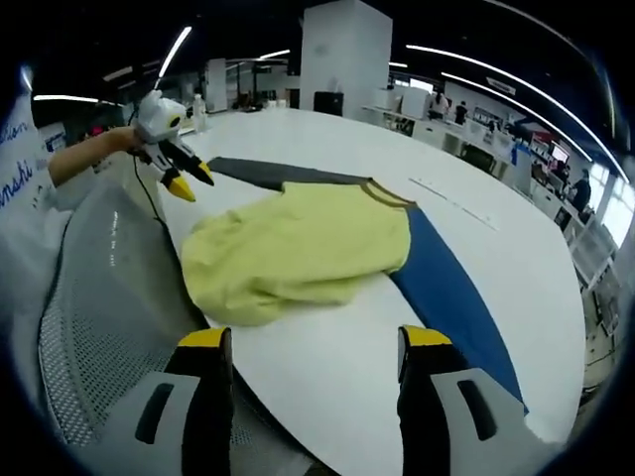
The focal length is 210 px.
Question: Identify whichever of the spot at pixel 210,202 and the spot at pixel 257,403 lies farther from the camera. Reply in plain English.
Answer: The spot at pixel 210,202.

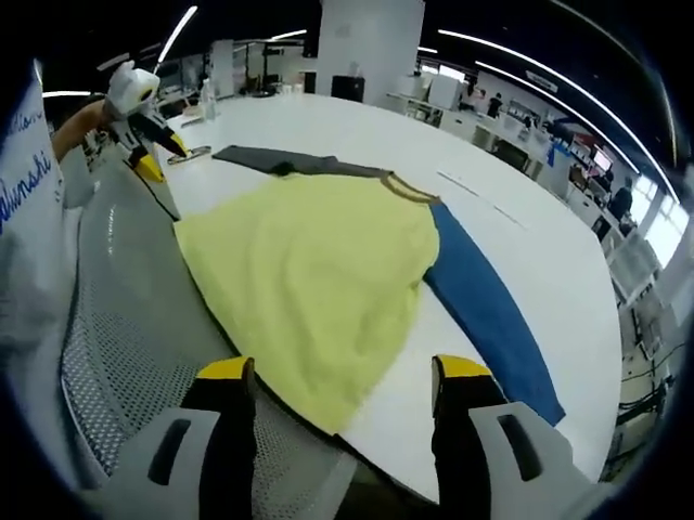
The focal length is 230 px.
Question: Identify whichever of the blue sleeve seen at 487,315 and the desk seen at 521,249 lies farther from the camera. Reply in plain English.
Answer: The desk.

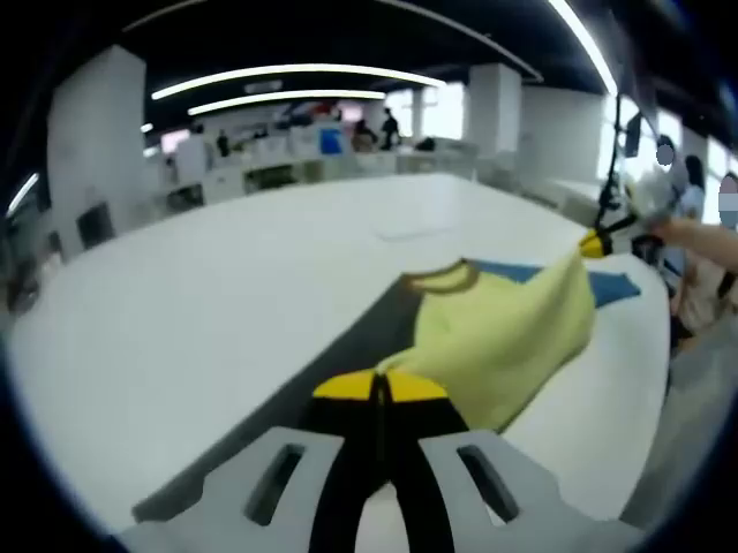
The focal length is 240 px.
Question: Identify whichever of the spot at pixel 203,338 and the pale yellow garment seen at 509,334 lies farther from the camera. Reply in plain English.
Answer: The spot at pixel 203,338.

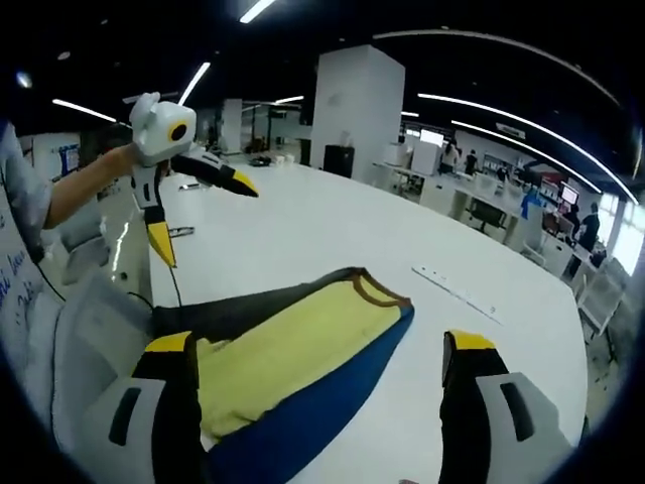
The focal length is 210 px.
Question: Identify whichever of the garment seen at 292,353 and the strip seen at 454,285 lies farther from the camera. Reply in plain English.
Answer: The strip.

